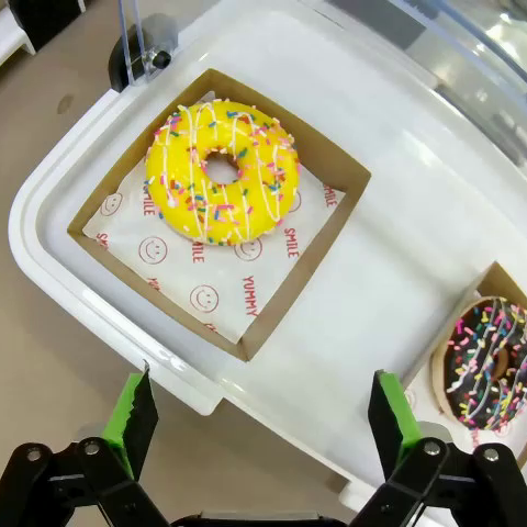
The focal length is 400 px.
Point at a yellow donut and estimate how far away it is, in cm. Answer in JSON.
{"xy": [213, 213], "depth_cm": 22.0}
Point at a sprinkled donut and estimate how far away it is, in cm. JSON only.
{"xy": [486, 368], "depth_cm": 22.2}
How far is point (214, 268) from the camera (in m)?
0.246
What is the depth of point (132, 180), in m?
0.244
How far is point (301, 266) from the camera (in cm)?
24.2
